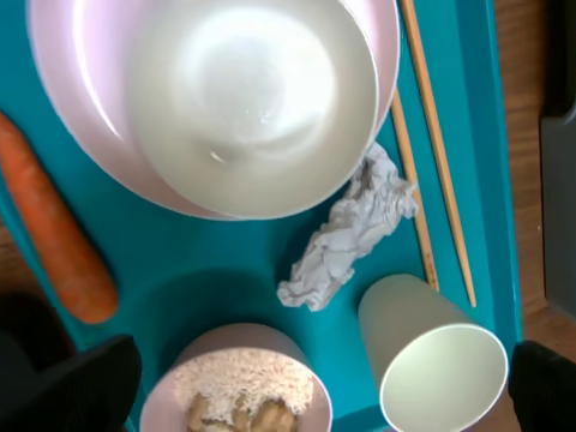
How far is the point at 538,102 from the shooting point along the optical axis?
248 mm

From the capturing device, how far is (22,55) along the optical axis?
220 mm

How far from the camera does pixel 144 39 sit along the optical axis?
215 mm

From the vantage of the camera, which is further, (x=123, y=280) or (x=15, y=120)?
(x=123, y=280)

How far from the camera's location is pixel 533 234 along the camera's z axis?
0.281m

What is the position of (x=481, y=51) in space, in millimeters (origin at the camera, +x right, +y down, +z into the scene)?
(117, -100, 224)

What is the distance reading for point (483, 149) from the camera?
0.816ft

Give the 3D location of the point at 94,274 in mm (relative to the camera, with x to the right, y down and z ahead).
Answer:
(-113, 34, 240)

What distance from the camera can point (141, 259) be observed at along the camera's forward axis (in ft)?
0.854

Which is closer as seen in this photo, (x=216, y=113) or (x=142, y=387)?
(x=216, y=113)

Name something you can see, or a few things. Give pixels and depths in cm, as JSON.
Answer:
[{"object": "large plate", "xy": [67, 114], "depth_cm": 21.1}, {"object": "carrot", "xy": [49, 234], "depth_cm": 22.8}, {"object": "small cup", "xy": [439, 359], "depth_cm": 24.6}, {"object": "bowl", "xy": [246, 108], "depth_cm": 23.0}, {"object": "crumpled tissue", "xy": [343, 234], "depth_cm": 22.1}, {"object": "chopsticks", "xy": [438, 156], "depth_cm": 24.9}]

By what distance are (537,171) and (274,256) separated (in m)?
0.198

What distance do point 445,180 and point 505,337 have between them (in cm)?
14.7

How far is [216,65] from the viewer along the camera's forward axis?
222 millimetres

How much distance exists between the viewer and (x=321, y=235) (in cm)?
22.1

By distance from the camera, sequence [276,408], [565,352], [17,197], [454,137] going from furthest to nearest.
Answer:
[565,352] → [276,408] → [454,137] → [17,197]

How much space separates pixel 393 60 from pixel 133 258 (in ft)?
0.654

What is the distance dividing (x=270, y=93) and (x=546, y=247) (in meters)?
0.236
